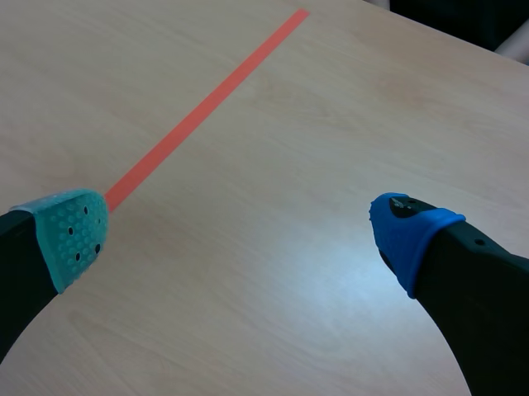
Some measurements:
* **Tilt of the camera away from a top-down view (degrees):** 30
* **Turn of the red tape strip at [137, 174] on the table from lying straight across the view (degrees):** 59
